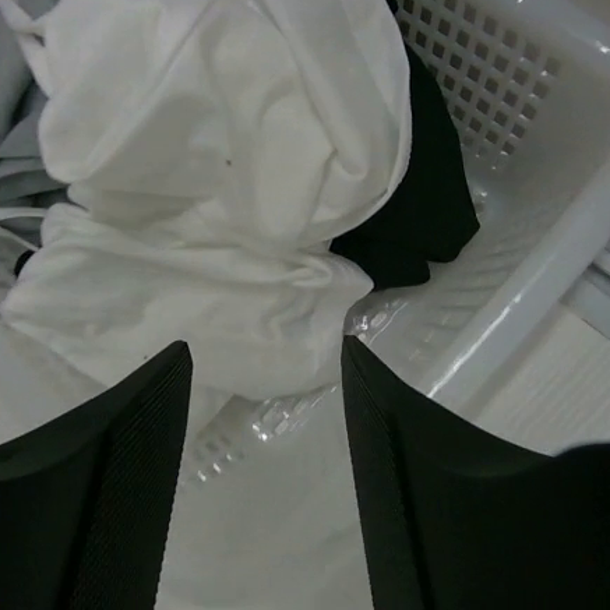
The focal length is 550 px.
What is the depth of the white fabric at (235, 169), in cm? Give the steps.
Real size ≈ 12.8 cm
Edges: (48, 169), (404, 169)
Size in the image = 404 - 48 = 356 px
Depth = focal length × real size / size in the image = 550 × 12.8 / 356 = 19.8 cm
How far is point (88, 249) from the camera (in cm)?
23.8
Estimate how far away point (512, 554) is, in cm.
4.6
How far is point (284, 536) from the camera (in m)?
0.290
